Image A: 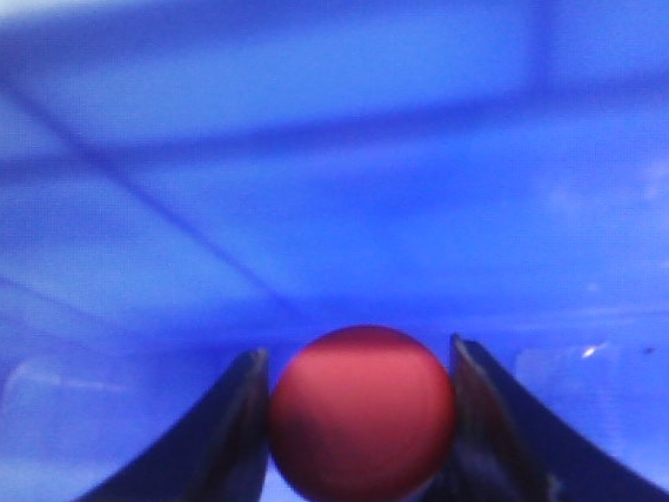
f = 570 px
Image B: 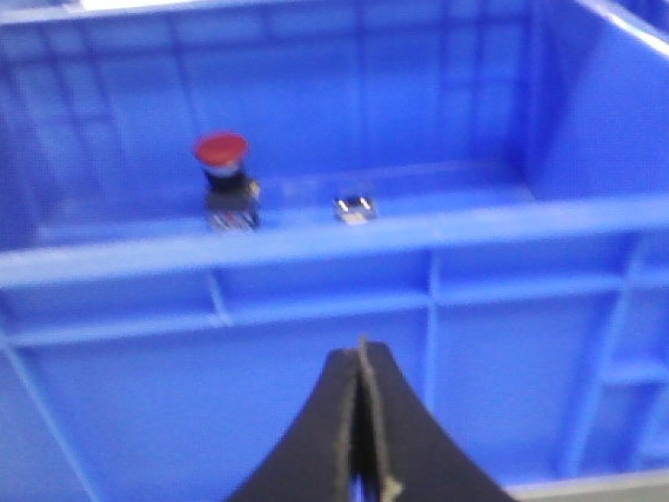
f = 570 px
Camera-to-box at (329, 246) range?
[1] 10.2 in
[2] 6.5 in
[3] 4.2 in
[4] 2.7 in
2
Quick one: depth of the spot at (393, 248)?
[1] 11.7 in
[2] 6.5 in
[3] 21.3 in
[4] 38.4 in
2
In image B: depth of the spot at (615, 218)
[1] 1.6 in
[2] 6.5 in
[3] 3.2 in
2
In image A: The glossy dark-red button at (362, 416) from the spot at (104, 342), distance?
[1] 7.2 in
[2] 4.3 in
2
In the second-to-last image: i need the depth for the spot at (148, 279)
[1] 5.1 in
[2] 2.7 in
1
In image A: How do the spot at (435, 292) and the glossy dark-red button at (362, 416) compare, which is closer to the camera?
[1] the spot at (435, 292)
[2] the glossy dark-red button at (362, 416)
2
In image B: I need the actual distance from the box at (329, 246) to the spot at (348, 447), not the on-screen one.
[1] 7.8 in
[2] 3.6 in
2
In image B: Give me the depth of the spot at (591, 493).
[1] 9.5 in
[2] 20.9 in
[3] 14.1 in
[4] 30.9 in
1
